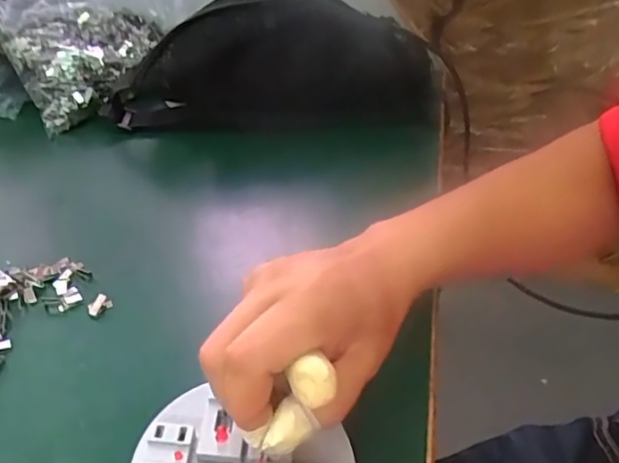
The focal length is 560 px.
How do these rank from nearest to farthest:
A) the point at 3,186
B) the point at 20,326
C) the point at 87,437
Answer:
1. the point at 87,437
2. the point at 20,326
3. the point at 3,186

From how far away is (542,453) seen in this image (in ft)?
1.399

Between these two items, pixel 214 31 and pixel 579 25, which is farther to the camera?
pixel 579 25

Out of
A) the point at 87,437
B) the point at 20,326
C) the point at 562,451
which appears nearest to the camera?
the point at 87,437

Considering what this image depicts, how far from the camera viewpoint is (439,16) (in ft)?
4.077

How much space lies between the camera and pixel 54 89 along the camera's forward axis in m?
0.508

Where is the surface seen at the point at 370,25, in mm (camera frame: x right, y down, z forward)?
(56, -190, 513)

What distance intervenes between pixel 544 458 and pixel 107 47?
1.729ft

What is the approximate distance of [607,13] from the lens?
3.833 feet

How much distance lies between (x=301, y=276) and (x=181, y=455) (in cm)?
10.0

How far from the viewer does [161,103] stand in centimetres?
51.7

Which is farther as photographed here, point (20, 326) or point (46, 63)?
point (46, 63)

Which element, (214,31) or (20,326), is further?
(214,31)

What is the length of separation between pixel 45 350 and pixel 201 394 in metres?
0.105

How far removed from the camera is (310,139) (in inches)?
21.11

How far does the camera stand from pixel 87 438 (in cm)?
28.6

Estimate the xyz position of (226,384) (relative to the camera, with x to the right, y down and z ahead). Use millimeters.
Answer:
(-34, 64, 234)

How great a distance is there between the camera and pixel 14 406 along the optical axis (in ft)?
0.984

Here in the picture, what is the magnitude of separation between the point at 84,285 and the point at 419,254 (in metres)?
0.217

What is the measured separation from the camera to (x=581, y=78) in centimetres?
124.9

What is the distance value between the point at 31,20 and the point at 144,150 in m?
0.184

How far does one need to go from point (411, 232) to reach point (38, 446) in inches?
8.87

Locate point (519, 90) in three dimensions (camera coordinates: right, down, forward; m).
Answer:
(0.477, -0.321, 1.278)
